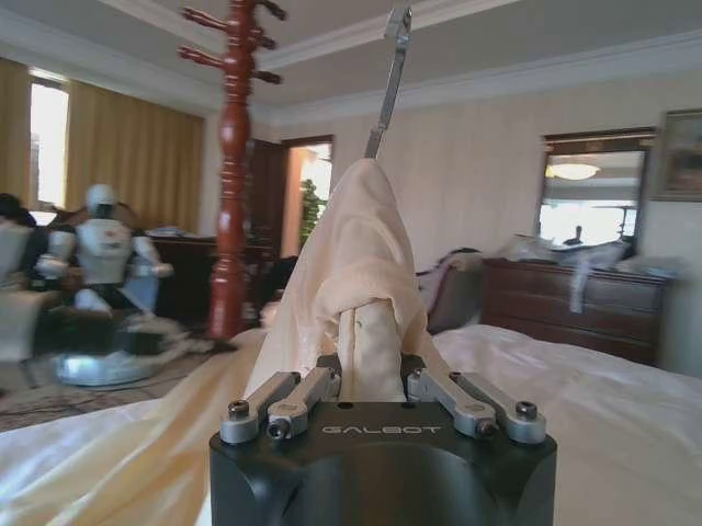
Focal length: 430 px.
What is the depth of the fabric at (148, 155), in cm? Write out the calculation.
Real size ≈ 152.7 cm
Edges: (67, 151), (201, 159)
Size in the image = √((201 − 67)² + (159 − 151)²) = 134 px
Distance from the camera = focal length × real size ÷ size in the image = 430 × 152.7 ÷ 134 = 490.0 cm
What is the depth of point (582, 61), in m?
3.293
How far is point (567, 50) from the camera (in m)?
3.222
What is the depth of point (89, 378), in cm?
227.3
